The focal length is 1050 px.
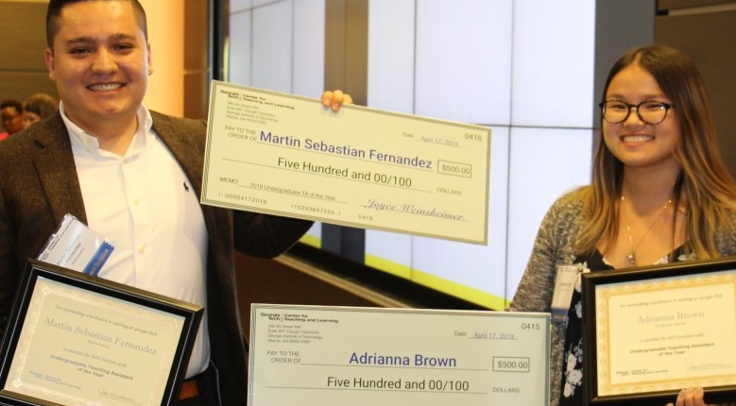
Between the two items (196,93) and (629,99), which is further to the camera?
(196,93)

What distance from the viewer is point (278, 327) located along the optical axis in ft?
6.46

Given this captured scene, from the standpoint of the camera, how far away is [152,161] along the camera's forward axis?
6.39 ft

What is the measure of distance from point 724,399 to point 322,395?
717 mm

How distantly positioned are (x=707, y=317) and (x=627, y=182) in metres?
0.34

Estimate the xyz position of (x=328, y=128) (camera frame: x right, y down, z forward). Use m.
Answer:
(-0.08, -0.14, 1.99)

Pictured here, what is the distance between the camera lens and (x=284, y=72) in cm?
628

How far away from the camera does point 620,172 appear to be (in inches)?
81.6

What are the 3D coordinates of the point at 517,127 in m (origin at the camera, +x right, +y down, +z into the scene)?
(0.52, -0.26, 3.65)

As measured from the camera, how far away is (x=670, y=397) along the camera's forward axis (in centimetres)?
180

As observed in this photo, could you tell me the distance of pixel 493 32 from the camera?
3788 millimetres

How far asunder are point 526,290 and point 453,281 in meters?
2.10

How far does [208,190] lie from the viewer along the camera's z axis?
6.25ft

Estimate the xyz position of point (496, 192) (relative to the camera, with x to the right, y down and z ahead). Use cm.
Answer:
(46, -4, 377)

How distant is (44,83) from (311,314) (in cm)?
895

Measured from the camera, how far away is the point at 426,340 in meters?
2.00

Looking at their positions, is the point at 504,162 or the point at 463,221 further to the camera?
the point at 504,162

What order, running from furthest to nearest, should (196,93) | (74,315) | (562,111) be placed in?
(196,93) > (562,111) > (74,315)

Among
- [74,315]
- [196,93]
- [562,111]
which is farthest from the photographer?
[196,93]

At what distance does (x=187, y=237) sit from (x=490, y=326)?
1.94 ft

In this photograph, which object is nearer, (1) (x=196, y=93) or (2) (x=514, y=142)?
(2) (x=514, y=142)

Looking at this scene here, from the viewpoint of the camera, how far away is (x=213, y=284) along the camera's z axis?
1984mm

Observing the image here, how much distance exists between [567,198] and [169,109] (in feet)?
21.2
